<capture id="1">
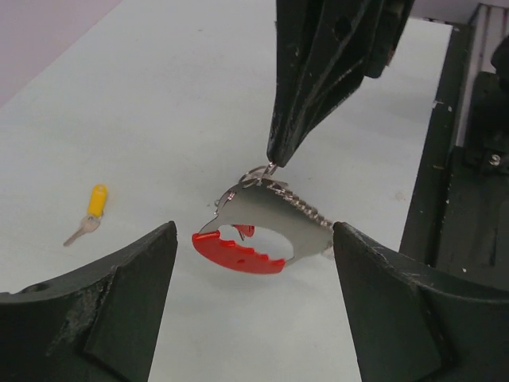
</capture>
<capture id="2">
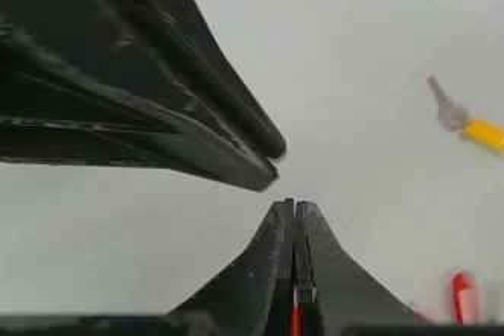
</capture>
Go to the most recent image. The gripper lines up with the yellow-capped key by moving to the right.
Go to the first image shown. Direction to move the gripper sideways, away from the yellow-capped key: right.
